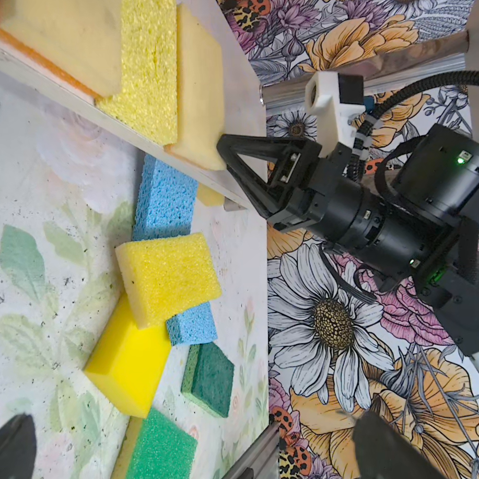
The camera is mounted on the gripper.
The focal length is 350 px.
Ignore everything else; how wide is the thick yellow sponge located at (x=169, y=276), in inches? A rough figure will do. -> 3 inches.
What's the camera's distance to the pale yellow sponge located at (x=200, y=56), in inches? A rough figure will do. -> 12 inches.
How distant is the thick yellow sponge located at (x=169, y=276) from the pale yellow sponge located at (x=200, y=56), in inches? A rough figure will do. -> 7 inches.
